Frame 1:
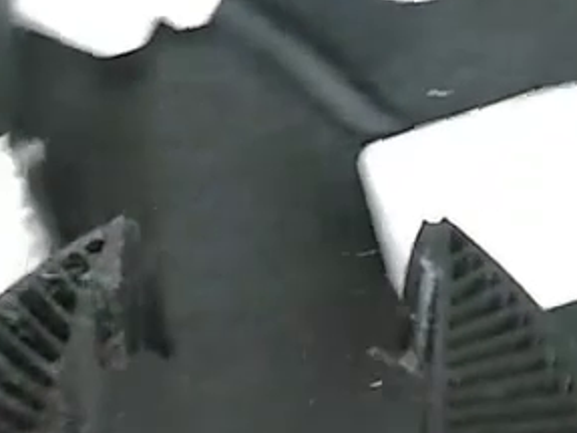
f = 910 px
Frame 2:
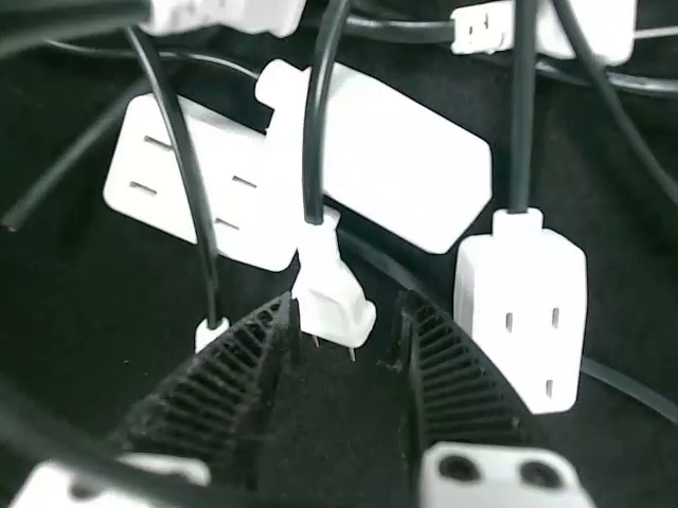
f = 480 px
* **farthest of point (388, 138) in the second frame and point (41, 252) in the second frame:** Point (41, 252) in the second frame
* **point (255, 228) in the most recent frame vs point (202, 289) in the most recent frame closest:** Point (255, 228) in the most recent frame
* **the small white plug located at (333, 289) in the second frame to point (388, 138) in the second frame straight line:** 4.0cm
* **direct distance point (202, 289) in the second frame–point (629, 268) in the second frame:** 12.6cm
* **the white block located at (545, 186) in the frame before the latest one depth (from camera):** 14.5cm
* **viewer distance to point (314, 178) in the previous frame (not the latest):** 16.6cm
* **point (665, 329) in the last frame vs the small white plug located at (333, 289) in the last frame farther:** Point (665, 329) in the last frame
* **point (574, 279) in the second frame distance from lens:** 11.9cm
